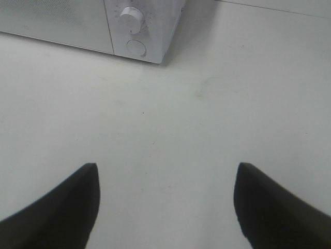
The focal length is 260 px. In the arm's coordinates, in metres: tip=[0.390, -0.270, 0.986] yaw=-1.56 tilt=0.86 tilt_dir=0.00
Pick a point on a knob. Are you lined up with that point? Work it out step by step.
Knob: at (132, 15)
Spot straight below the gripper: (159, 228)
Error right in the image: about -0.043 m
Error up in the image: about 0.281 m
Image right, in the arm's axes = (cos(yaw), sin(yaw)) = (cos(-1.56), sin(-1.56)) = (0.011, -1.000)
Image up, in the arm's axes = (-sin(yaw), cos(yaw)) = (1.000, 0.011)
Move = error right * image right + error up * image up = -0.043 * (0.011, -1.000) + 0.281 * (1.000, 0.011) = (0.281, 0.046) m
New position = tip + move = (0.390, -0.270) + (0.281, 0.046) = (0.671, -0.224) m
Distance to move = sqrt(0.281^2 + 0.046^2) = 0.285 m
Lined up (within 0.02 m)? 0.285 >= 0.02, so no
